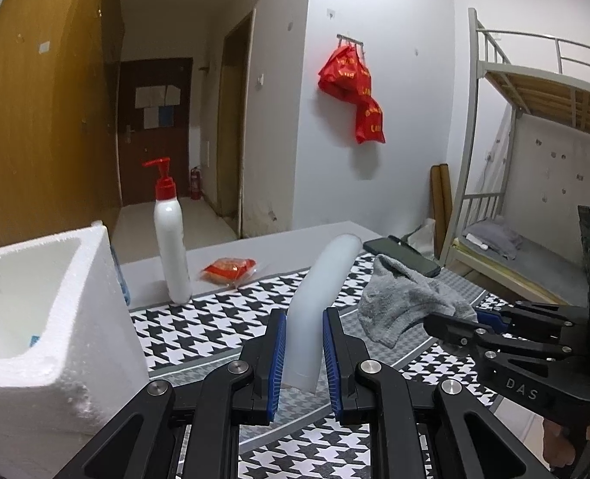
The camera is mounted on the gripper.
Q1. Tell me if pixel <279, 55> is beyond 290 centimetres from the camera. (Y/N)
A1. N.

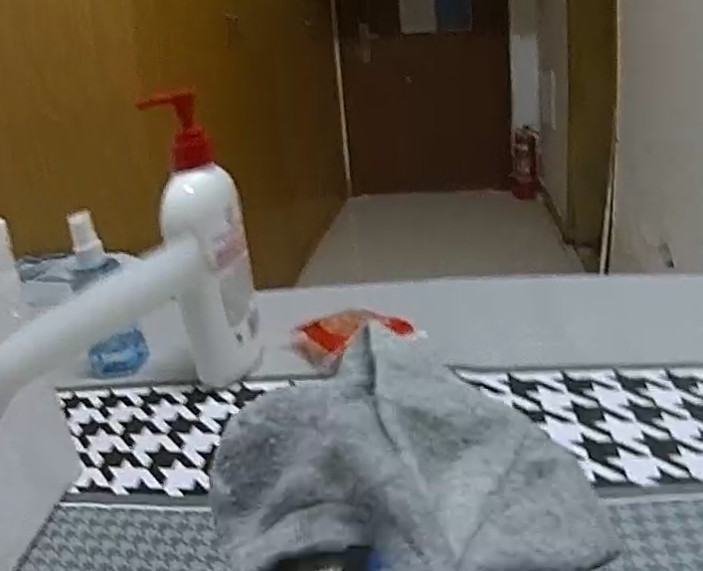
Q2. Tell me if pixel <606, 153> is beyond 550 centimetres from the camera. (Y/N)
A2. N.

